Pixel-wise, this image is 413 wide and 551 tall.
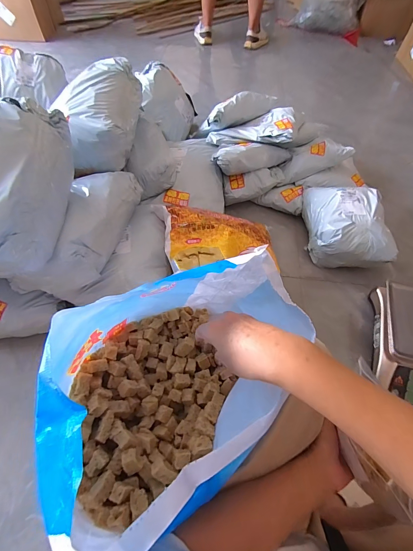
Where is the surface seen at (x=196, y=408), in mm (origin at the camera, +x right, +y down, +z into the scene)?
(-14, 200, 435)

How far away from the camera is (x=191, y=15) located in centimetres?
221.0

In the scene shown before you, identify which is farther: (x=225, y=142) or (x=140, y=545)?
(x=225, y=142)

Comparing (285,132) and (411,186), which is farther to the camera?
(411,186)

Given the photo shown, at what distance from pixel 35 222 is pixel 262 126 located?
2.903 feet

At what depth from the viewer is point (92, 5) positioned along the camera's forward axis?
192.2cm

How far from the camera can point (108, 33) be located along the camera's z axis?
2060mm

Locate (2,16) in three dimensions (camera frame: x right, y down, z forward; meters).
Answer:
(-1.196, -1.516, 1.676)

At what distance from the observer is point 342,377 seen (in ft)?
0.80

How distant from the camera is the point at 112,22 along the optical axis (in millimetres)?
2012

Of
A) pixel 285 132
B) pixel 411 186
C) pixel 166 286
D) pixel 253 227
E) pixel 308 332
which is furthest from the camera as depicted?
pixel 411 186

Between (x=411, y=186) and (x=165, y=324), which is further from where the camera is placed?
(x=411, y=186)

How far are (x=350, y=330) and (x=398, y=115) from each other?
58.77 inches

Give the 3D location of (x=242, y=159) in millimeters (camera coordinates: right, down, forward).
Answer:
(125, -402, 1000)

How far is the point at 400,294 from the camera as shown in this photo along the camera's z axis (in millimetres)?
858

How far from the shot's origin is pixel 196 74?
1940 millimetres

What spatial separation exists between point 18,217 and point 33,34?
77.15 inches

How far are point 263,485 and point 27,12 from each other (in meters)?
2.49

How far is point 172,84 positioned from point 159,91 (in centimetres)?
10.3

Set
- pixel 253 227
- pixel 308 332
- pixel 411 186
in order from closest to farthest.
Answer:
1. pixel 308 332
2. pixel 253 227
3. pixel 411 186

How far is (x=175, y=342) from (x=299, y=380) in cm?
31.4

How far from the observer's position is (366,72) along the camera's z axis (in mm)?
1819

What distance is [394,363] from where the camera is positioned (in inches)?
30.67
